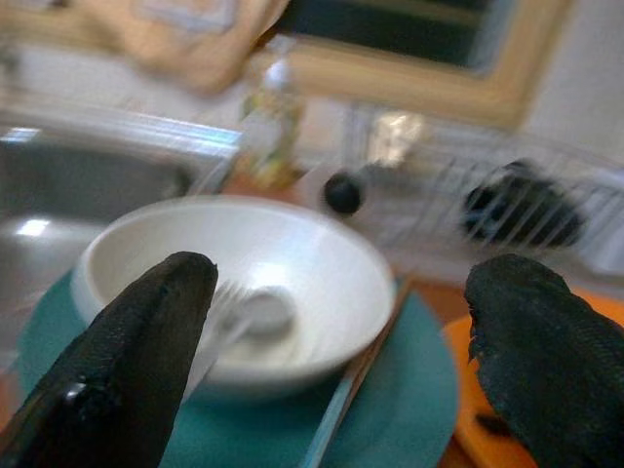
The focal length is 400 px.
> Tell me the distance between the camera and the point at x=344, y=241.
Around 26.3 cm
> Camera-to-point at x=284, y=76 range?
Around 50.1 cm
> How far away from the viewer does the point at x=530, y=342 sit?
Around 7.4 cm
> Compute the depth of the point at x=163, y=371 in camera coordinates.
Around 7.3 cm
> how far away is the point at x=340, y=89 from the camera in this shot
Around 61.4 cm
